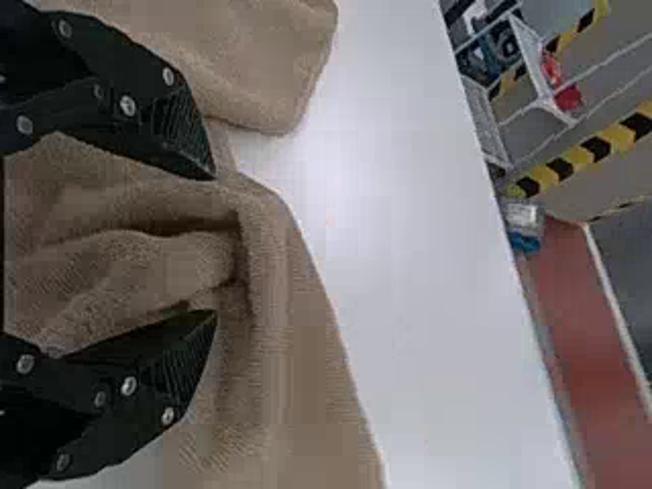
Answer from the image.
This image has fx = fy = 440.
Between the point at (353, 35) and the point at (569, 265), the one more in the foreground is the point at (353, 35).
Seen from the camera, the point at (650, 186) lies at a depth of 2.24 metres.
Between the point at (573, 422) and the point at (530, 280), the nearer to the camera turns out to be the point at (573, 422).
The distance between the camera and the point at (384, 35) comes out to 0.54 metres.
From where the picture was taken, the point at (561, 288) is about 2.24 metres away.
